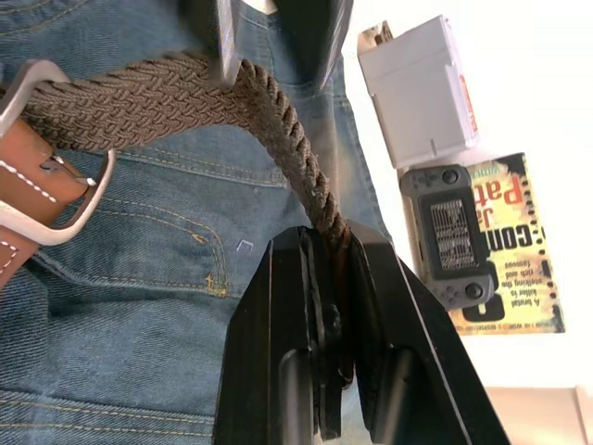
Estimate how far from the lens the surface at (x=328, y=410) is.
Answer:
7 centimetres, roughly.
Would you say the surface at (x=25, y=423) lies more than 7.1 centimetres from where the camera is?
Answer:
yes
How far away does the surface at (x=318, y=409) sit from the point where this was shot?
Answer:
It's about 7 centimetres away.
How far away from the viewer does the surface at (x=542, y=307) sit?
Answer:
Estimated at 53 centimetres.
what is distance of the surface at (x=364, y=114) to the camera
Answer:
Roughly 55 centimetres from the viewpoint.
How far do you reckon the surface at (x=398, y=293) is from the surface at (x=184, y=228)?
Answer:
Somewhere around 18 centimetres.
